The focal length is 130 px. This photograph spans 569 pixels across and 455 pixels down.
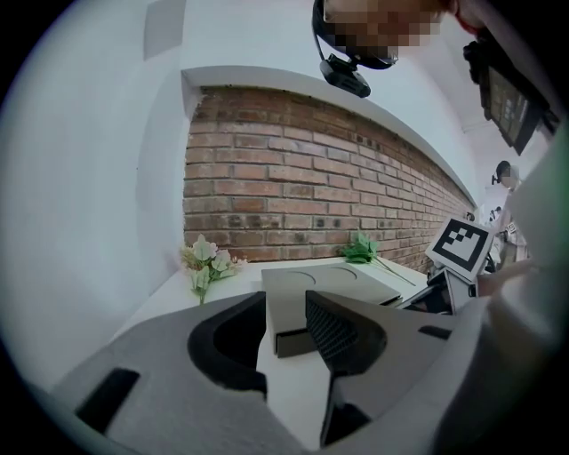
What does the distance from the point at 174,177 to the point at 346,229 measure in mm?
692

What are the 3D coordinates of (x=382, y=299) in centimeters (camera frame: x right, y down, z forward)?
(17.0, 12.8, 18.4)

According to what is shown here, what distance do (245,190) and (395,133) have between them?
38.09 inches

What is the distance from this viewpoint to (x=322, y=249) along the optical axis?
21.35 inches

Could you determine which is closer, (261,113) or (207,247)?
(207,247)

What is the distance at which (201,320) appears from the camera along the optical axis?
52 mm

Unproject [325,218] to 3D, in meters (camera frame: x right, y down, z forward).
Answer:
(0.168, -0.033, 0.533)

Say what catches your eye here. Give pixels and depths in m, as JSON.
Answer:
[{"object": "box", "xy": [325, 284], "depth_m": 0.248}]

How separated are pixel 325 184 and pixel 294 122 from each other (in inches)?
11.39

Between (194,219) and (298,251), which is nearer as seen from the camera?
(194,219)

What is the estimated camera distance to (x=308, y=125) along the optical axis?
0.479 m

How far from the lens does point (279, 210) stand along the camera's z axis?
485mm

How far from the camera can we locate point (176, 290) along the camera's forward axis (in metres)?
0.261

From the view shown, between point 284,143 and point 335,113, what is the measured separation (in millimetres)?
325

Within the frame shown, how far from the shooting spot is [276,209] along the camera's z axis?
1.583 feet

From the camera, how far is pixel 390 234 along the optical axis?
0.643 meters

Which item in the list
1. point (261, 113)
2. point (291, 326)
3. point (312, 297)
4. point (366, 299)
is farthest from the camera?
point (261, 113)

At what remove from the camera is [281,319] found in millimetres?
159
